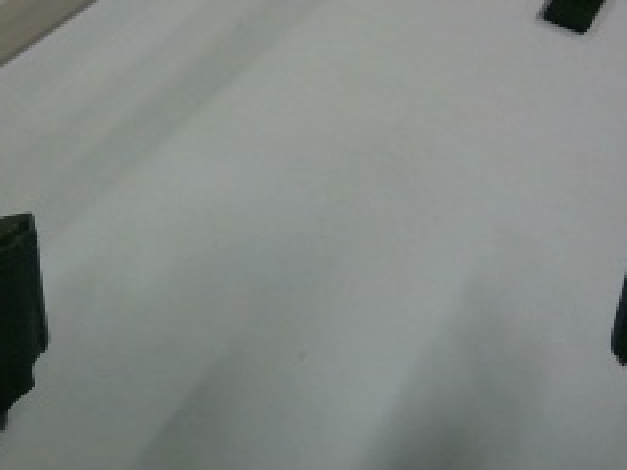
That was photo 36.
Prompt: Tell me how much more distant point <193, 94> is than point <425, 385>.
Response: 1.7 inches.

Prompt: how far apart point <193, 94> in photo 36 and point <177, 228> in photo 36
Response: 2.0 inches.

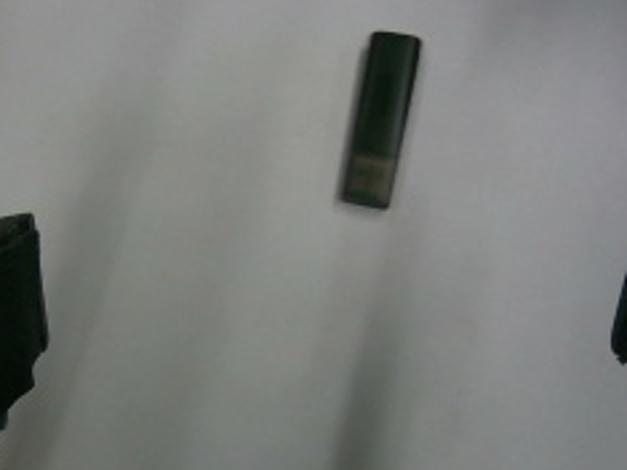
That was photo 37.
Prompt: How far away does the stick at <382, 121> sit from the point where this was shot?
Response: 7.5 inches.

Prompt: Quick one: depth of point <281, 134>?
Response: 7.9 inches.

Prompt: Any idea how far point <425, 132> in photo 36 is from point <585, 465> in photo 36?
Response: 3.8 inches.

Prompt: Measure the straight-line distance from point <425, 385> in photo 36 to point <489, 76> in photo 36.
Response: 4.3 inches.

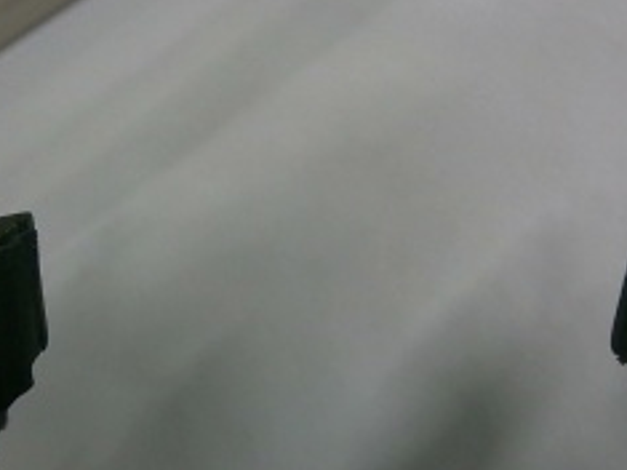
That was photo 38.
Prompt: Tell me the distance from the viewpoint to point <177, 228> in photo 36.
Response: 5.9 inches.

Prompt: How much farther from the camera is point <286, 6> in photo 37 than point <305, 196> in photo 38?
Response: 2.9 inches.

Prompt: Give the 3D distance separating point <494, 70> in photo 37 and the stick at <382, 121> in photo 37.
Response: 1.9 inches.

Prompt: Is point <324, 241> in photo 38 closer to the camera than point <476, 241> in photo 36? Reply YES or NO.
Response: YES.

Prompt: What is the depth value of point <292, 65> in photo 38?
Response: 6.1 inches.

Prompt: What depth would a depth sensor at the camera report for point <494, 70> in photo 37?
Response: 8.1 inches.

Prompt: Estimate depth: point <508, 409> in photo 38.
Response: 4.8 inches.

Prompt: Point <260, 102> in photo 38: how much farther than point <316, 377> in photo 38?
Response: 1.0 inches.

